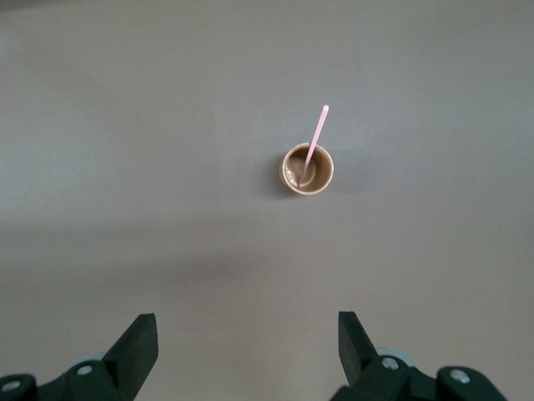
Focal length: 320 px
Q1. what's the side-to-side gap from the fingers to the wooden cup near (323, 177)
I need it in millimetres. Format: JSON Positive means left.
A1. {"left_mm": -111}

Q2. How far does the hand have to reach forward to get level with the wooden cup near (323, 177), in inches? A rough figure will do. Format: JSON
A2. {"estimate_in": 17}

